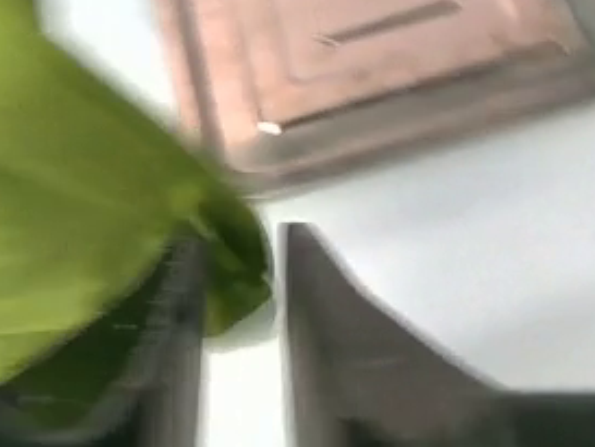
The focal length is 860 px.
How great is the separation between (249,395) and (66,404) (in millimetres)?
353

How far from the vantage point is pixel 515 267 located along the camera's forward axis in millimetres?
423

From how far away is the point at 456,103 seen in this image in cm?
45.6

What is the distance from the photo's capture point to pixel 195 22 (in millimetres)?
501

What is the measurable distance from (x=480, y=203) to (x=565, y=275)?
5.3 centimetres

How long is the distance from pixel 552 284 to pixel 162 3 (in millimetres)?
276

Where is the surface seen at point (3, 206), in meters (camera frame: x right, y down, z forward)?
(-0.045, -0.003, 0.129)

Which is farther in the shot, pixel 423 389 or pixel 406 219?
pixel 406 219

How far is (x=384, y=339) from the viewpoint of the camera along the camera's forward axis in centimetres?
9.7

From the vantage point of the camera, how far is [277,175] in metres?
0.456

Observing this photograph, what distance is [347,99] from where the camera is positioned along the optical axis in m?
0.468

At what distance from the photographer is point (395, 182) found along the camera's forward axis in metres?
0.448

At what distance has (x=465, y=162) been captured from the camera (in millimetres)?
446

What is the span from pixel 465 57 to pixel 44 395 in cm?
41.9

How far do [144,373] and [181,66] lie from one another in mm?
421

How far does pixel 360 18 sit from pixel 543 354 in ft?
0.687

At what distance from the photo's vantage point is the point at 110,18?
519mm

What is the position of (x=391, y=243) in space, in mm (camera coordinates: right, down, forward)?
(47, 9, 437)

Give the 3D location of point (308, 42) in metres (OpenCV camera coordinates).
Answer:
(0.006, -0.105, 0.486)
